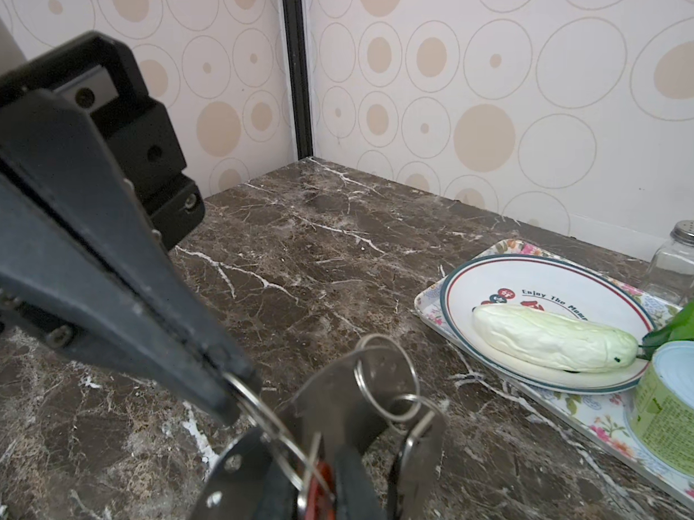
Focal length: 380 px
Measured from the camera, the spot at pixel (x=190, y=435) sits behind the spot at pixel (x=65, y=173) by 247 mm.
The red tag at pixel (x=320, y=506) appears at a camera distance of 78 mm.
The red tag at pixel (x=320, y=506) and the spot at pixel (x=600, y=229) are 636 mm apart.
Looking through the camera, the spot at pixel (x=600, y=229) is about 585 mm away.
The camera is separated from the spot at pixel (x=12, y=413) by 345 mm.
